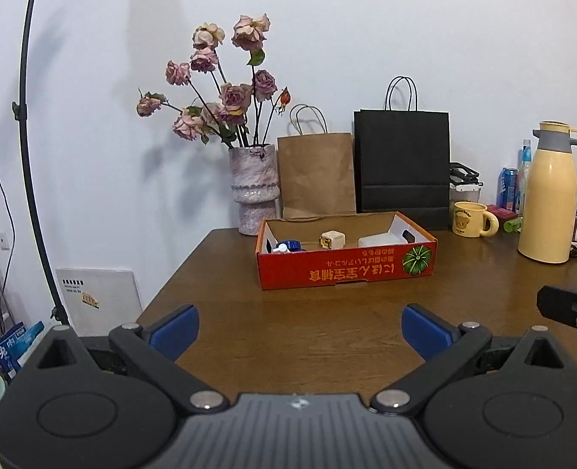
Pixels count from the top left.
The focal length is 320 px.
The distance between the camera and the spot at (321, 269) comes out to 54.4 centimetres.
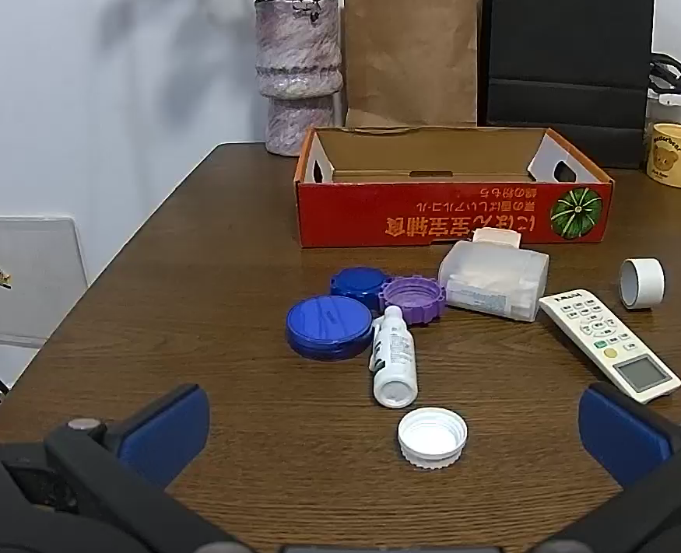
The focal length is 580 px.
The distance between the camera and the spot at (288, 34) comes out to 76.7 centimetres.
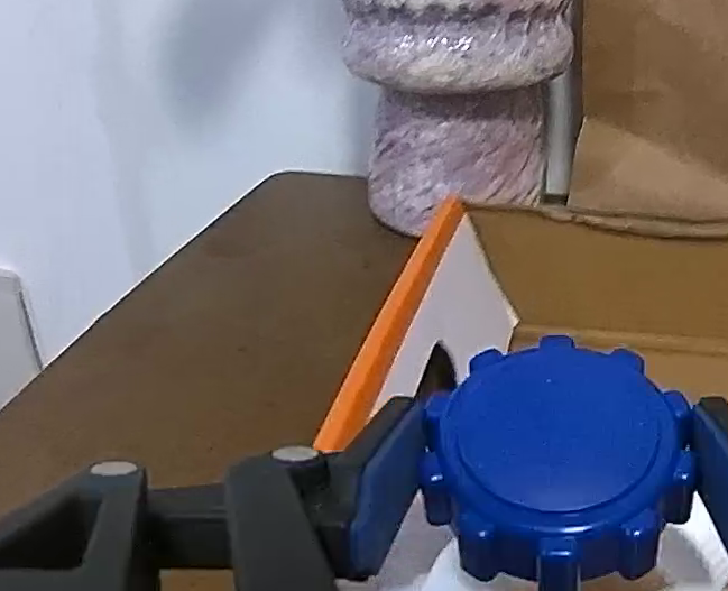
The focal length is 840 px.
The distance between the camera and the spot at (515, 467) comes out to 13.8 centimetres.
